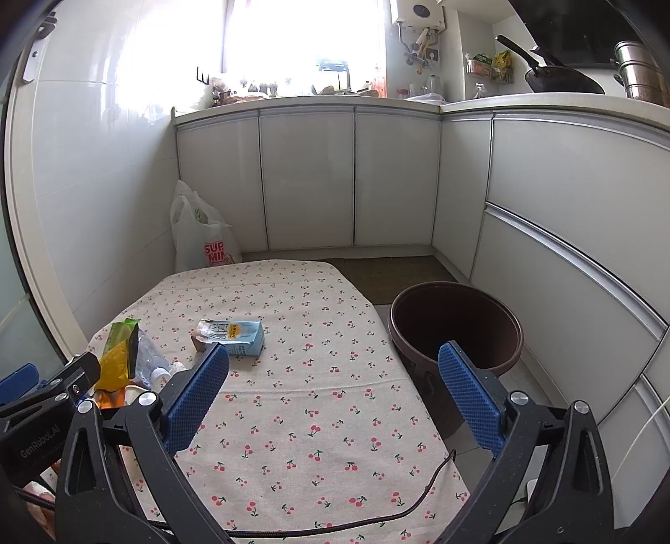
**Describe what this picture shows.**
A gripper with two blue-padded jaws faces a cloth-covered surface holding a small box and some packaging, in a kitchen with pale cabinets and a bright window.

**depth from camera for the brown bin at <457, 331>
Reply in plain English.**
The camera is 0.544m from the brown bin at <457, 331>.

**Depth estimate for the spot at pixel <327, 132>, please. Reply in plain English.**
About 0.971m.

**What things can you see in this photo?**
There are gripper jaws with blue pads, a patterned tablecloth, a small box, some packaging, a bin, a plastic bag, cabinets, a pan and metal pots.

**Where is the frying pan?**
The frying pan is on the countertop at the upper right, next to a stack of metal pots.

